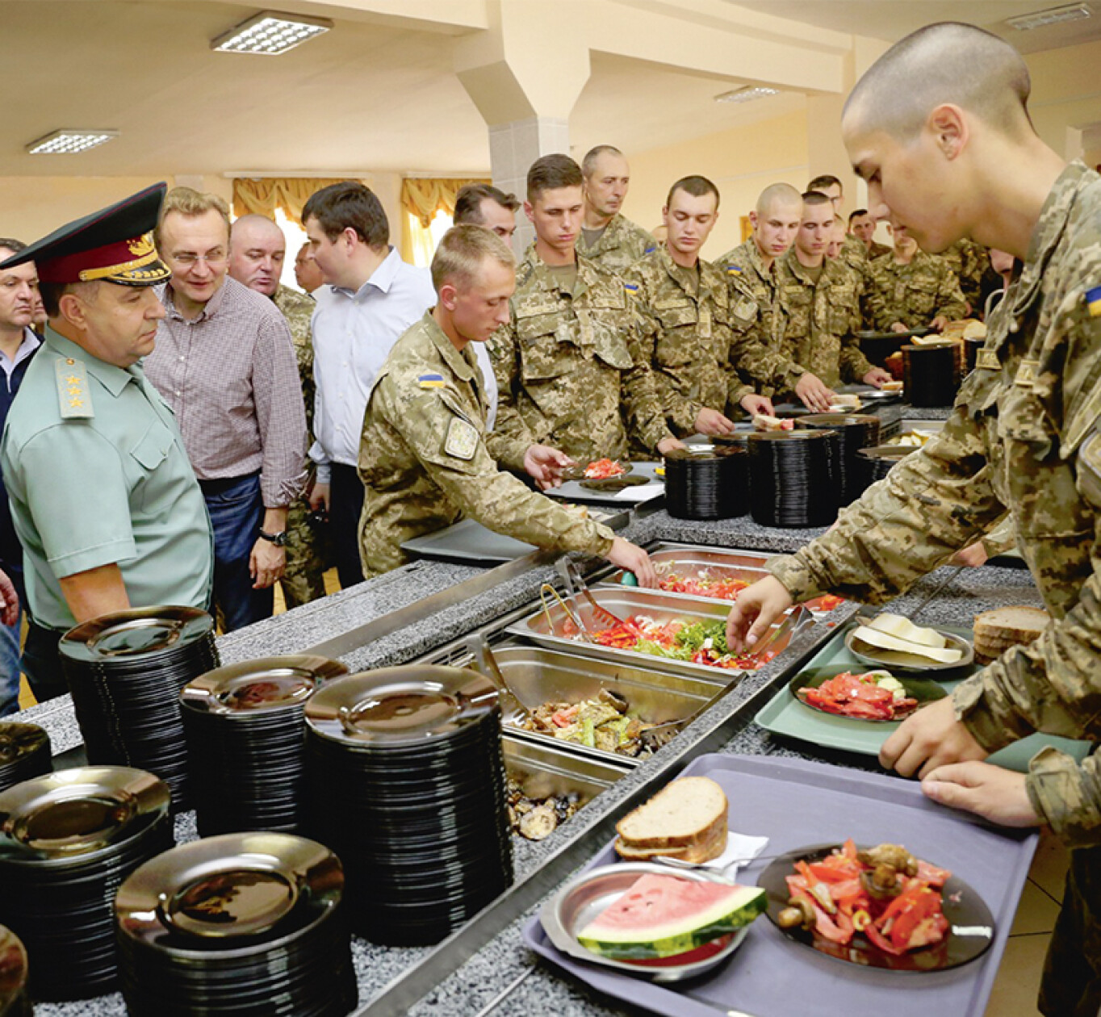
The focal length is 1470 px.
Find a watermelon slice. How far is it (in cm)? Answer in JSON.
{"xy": [669, 917], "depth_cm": 133.1}
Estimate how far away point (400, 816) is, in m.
1.345
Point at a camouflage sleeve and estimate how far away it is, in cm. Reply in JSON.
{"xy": [480, 475], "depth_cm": 249.1}
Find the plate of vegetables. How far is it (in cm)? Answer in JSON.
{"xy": [877, 907], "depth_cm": 136.0}
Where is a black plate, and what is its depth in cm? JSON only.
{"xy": [861, 950], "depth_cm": 133.4}
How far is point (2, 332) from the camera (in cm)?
348.7
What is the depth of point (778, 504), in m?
2.642
